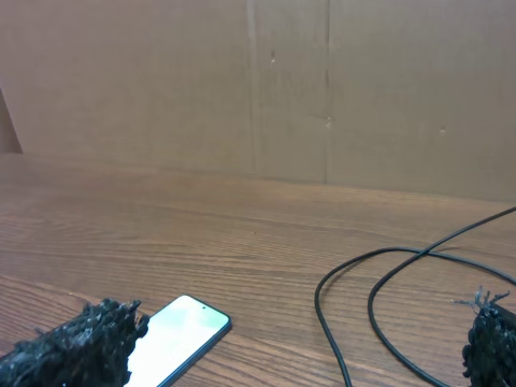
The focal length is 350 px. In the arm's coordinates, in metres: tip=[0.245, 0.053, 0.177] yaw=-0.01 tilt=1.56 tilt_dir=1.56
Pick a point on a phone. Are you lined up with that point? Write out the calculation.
Phone: at (188, 326)
Where the gripper would land if lowered vertically: below the picture
Offset right in the picture ~ -0.120 m
Offset up in the picture ~ 0.179 m
Picture right, in the arm's axes = (cos(yaw), sin(yaw)) = (cos(-0.01), sin(-0.01)) = (1.000, -0.010)
Picture up, in the arm's axes = (-sin(yaw), cos(yaw)) = (0.010, 1.000)
Move = offset right * picture right + offset up * picture up = -0.120 * (1.000, -0.010) + 0.179 * (0.010, 1.000) = (-0.118, 0.180) m
Target = tip + move = (0.245, 0.053) + (-0.118, 0.180) = (0.127, 0.233) m
Length of the move = sqrt((-0.118)**2 + 0.180**2) = 0.215 m
Lined up (within 0.02 m)? 0.215 >= 0.02, so no
